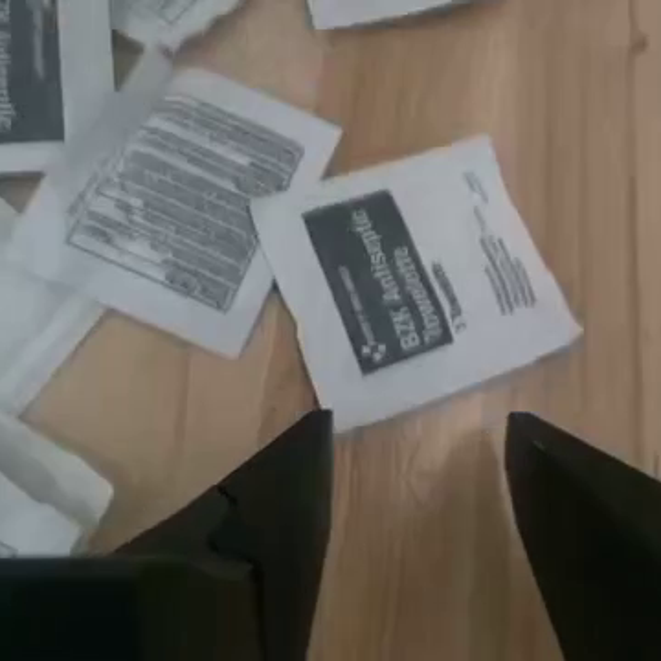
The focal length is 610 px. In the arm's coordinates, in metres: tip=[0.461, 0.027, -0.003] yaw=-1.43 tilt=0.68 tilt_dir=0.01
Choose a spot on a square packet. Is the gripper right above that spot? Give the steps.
Square packet: pixel (417, 281)
Spot straight below the gripper: (432, 435)
Error right in the image ≈ -0.003 m
Error up in the image ≈ 0.031 m
Image right, in the arm's axes = (cos(yaw), sin(yaw)) = (cos(-1.43), sin(-1.43)) = (0.140, -0.990)
Image up, in the arm's axes = (-sin(yaw), cos(yaw)) = (0.990, 0.140)
Move = error right × image right + error up × image up = -0.003 × (0.140, -0.990) + 0.031 × (0.990, 0.140) = (0.030, 0.007) m
New position = tip + move = (0.461, 0.027) + (0.030, 0.007) = (0.491, 0.034) m
Length of the move = √(0.030² + 0.007²) = 0.031 m
Lined up (within 0.02 m)? 0.031 ≥ 0.02, so no
